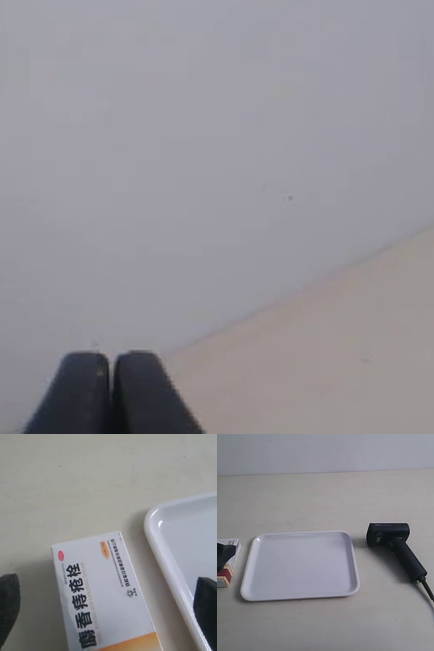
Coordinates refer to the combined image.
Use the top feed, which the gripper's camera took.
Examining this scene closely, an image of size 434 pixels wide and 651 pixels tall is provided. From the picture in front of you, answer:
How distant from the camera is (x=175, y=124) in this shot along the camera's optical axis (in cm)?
65.0

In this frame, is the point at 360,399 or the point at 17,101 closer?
the point at 360,399

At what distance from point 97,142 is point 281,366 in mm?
223

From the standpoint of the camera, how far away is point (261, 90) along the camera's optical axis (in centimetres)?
65.2

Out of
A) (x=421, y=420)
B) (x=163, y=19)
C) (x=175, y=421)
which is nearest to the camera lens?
(x=175, y=421)

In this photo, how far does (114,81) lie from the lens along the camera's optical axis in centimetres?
63.1

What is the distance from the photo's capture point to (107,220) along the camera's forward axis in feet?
2.19

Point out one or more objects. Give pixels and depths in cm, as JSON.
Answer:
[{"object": "pale wall", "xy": [76, 71], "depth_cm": 62.4}]

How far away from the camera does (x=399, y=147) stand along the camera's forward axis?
68.7cm

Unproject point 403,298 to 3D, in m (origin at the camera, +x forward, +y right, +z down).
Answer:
(0.641, 0.138, 0.060)

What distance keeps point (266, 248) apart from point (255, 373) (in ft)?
0.38

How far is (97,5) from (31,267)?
22.3 cm

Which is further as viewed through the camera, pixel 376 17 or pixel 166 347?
pixel 166 347

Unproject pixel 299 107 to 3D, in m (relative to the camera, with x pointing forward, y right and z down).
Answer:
(0.663, 0.065, -0.087)

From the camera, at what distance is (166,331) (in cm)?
70.8

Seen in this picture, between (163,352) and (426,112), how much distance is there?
0.29m

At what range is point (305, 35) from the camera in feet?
2.11

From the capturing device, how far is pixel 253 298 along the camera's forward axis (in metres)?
0.71
